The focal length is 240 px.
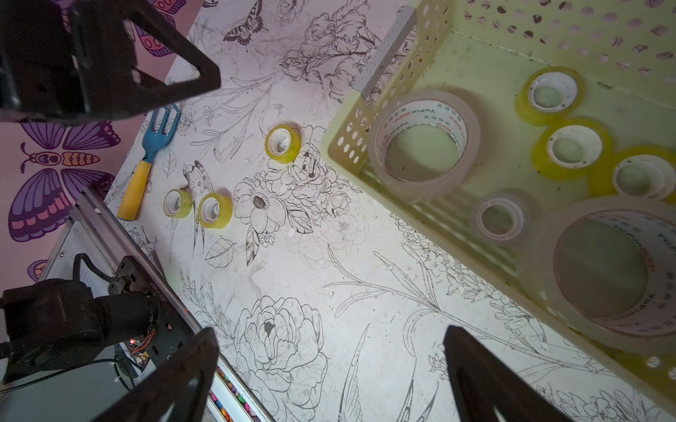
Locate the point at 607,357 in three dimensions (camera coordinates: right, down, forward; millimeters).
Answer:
(155, 79, 134)

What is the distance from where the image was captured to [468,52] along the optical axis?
25.8 cm

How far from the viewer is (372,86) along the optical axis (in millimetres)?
215

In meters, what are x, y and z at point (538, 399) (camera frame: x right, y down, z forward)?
(0.053, 0.046, 0.061)

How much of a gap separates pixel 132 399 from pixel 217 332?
0.308 metres

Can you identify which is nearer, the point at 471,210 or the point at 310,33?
the point at 471,210

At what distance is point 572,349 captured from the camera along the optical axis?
7.80 inches

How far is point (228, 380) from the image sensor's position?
31.1 cm

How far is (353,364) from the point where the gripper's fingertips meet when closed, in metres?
0.198

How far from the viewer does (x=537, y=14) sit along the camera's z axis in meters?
0.201

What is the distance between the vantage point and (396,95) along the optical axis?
254 millimetres

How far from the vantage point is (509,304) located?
217 mm

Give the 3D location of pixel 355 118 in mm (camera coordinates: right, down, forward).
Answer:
(22, -78, 222)

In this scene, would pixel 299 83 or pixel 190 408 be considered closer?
pixel 190 408

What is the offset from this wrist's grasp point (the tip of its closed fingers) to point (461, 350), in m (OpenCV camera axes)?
(0.047, -0.002, -0.008)

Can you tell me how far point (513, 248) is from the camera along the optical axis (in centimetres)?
21.8

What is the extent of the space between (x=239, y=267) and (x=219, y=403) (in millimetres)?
164

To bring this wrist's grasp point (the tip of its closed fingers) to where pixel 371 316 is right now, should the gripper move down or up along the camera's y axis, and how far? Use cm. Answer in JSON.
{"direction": "down", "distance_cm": 6.0}

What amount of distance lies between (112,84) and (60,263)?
23.89 inches

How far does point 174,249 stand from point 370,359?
1.089 ft

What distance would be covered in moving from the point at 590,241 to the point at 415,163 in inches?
6.25

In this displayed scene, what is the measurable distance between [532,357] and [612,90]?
0.760 ft

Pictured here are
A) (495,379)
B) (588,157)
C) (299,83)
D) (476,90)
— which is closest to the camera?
(495,379)

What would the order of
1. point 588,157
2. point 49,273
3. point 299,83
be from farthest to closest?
point 49,273 > point 299,83 > point 588,157

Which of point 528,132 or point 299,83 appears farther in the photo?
point 299,83

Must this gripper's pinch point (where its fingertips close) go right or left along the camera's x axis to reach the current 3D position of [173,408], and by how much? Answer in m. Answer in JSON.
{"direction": "left", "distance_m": 0.053}

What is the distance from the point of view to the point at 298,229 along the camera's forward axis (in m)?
0.306
